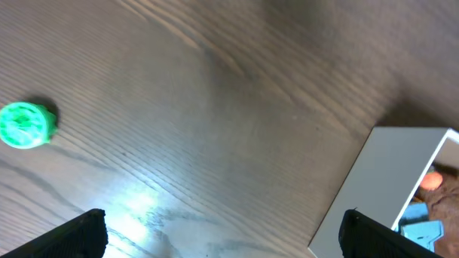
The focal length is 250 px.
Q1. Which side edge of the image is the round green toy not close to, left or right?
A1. right

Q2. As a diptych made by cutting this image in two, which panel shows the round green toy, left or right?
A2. left

